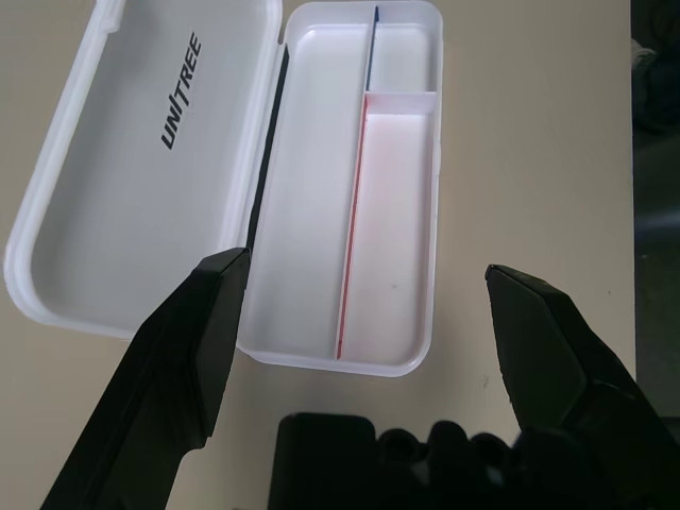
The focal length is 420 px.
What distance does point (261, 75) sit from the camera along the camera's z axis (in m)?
0.216

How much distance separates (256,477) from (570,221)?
0.572 feet

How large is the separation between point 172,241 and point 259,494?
0.105 metres

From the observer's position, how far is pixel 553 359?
0.084m

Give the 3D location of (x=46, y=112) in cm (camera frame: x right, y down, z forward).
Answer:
(-17.6, -8.7, 24.9)

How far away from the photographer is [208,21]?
0.596 ft

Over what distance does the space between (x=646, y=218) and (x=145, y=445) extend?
424 millimetres

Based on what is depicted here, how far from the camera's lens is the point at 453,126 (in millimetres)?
212

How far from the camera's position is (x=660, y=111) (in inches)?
40.68

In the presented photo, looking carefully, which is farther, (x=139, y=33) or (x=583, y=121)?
(x=583, y=121)

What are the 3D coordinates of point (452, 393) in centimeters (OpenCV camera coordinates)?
(4.6, 5.5, 17.0)

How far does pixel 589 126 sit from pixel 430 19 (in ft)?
0.332

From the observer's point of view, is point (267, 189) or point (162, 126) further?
point (267, 189)

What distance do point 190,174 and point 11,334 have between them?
128 millimetres

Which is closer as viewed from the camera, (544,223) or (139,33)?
(139,33)

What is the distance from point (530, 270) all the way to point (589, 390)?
4.65 inches

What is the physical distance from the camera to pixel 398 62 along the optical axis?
226 millimetres

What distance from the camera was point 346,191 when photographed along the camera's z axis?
203mm

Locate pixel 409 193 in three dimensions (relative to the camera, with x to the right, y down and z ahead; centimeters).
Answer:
(3.3, -3.0, 19.9)

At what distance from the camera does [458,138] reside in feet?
0.688

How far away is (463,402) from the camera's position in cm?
16.8
